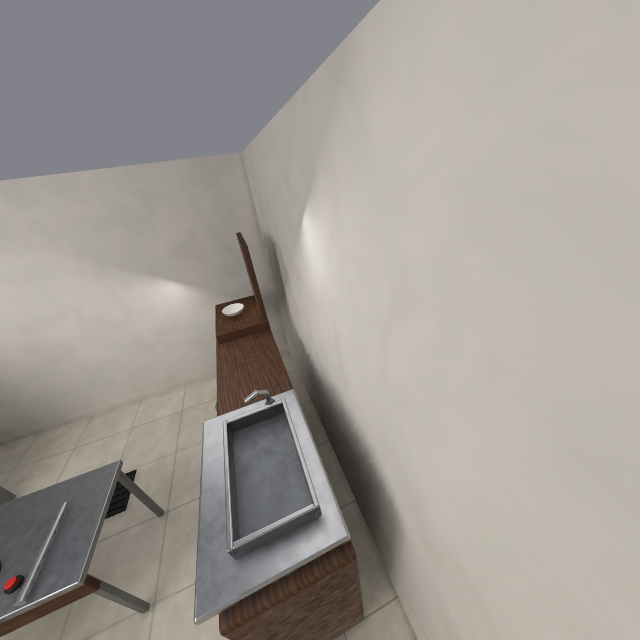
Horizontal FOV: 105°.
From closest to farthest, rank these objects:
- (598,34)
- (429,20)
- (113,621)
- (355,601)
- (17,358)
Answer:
(598,34)
(429,20)
(355,601)
(113,621)
(17,358)

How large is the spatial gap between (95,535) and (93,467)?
67.67 inches

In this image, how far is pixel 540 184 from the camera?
28.8 centimetres

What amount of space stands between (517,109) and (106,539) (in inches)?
136.90

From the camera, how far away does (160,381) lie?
3.444 metres

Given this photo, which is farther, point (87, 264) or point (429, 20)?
point (87, 264)

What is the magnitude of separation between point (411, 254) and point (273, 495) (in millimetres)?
1192

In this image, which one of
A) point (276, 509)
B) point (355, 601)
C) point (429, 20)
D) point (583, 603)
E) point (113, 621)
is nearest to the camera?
point (429, 20)

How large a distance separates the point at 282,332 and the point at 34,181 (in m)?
2.895

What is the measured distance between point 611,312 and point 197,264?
3.262 m

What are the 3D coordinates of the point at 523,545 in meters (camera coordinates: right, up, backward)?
(0.393, -0.435, -0.472)

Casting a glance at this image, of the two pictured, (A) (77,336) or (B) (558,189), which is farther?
(A) (77,336)

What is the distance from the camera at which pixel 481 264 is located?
0.387m

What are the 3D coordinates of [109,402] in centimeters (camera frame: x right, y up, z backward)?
(-285.9, -112.0, -332.3)

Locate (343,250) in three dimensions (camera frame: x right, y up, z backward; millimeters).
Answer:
(83, 246, -866)

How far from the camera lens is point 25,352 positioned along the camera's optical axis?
2718 millimetres

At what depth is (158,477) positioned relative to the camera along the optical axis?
8.199 feet

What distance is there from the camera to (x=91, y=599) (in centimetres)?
179.6

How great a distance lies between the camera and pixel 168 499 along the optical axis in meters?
2.311

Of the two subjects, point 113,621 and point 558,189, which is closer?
point 558,189

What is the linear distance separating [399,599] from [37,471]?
3831mm

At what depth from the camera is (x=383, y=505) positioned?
133.2cm

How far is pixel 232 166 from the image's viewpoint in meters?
2.603
